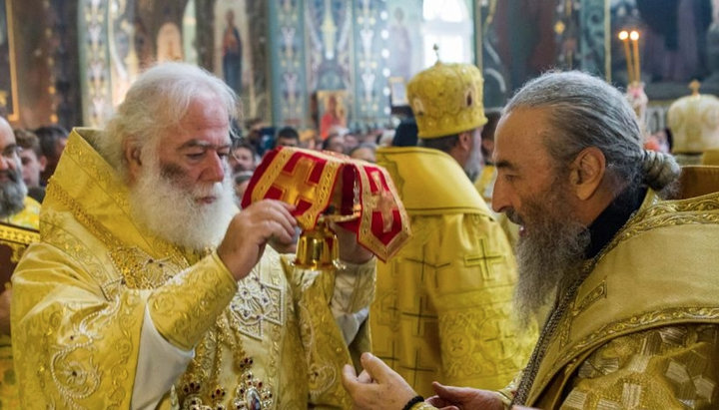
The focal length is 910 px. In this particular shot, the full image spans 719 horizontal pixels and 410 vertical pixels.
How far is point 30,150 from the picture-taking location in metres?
6.06

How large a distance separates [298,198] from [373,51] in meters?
18.4

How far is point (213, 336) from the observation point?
2.69 meters

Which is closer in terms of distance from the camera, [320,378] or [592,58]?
[320,378]

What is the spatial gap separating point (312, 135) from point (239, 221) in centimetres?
1596

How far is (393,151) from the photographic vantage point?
13.3ft

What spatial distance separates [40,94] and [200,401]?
17183 millimetres

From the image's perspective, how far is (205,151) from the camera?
2701 millimetres

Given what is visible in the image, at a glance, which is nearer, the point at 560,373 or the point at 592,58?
the point at 560,373

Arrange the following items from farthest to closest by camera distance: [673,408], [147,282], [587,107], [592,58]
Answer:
[592,58] → [147,282] → [587,107] → [673,408]

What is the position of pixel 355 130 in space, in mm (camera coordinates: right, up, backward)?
(-93, 1556, -18812)

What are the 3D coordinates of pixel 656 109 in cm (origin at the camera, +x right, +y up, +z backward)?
(462, 149, -1407)

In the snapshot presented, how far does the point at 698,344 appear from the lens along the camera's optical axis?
1.87m

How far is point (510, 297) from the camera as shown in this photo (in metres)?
4.00

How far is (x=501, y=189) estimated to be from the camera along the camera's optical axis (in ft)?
7.64

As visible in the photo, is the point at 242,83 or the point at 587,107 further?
the point at 242,83

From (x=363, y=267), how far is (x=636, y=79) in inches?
272

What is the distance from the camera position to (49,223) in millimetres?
2631

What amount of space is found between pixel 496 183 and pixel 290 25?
16.9 metres

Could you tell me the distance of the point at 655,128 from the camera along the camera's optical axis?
1381cm

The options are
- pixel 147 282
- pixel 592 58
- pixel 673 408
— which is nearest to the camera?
pixel 673 408

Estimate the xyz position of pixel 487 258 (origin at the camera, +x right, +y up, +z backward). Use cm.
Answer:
(56, -23, -394)

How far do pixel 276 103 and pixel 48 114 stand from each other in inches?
183
